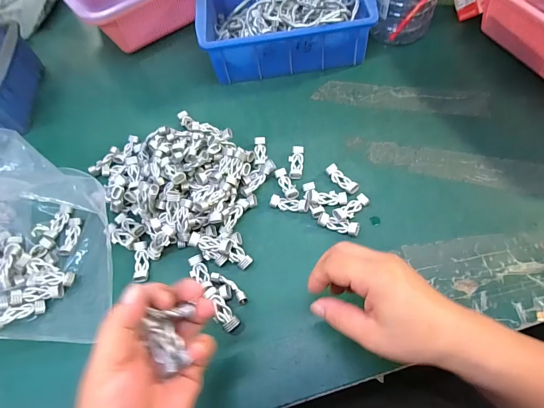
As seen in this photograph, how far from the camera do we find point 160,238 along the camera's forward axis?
0.355 metres

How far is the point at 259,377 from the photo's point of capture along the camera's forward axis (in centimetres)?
29.9

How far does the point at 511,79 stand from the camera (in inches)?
16.70

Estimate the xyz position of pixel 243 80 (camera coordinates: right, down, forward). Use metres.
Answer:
(-0.041, -0.184, 0.490)

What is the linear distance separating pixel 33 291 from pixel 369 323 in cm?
33.9

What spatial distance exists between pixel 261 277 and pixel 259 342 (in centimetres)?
6.3

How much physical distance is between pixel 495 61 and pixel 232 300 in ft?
1.578

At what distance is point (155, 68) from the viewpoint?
1.747 feet

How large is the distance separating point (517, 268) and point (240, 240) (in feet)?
0.933

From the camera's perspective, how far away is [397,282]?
0.220 meters

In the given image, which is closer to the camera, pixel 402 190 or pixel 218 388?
pixel 218 388

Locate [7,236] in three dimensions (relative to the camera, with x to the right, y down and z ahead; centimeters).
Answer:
(-30.0, 3.7, 38.6)

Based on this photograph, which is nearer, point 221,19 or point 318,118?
point 318,118

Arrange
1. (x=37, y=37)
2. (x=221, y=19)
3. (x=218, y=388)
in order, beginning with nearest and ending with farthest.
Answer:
(x=218, y=388)
(x=221, y=19)
(x=37, y=37)

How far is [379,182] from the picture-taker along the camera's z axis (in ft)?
1.243

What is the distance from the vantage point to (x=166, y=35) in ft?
1.837

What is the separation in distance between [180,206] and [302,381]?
21.0cm

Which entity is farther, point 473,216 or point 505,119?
point 505,119

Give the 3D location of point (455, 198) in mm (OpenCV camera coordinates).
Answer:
(208, -6, 358)

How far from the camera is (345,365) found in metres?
0.294

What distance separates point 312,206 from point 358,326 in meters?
0.162

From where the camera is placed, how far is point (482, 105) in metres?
0.412

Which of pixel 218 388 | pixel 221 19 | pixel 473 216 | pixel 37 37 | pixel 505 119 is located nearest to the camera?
pixel 218 388
